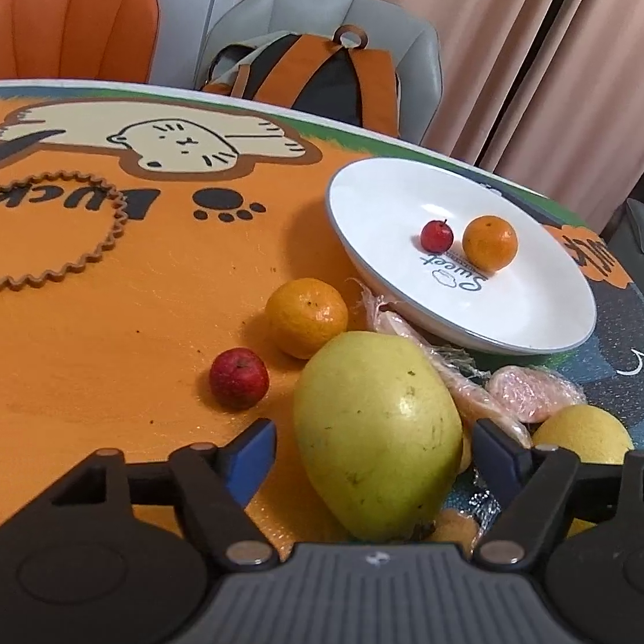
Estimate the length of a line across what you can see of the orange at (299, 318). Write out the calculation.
True size ≈ 3.8 cm
Endpoints: (273, 339), (336, 289)
Apparent size = √((336 − 273)² + (339 − 289)²) = 80 px
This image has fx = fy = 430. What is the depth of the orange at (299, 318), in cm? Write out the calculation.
Depth = focal length × true size / apparent size = 430 × 3.8 / 80 = 20.4 cm
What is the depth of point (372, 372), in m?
0.144
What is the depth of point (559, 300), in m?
0.305
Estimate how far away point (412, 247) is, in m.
0.312
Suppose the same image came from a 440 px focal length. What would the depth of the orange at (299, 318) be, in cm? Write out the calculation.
Depth = focal length × true size / apparent size = 440 × 3.8 / 80 = 20.9 cm
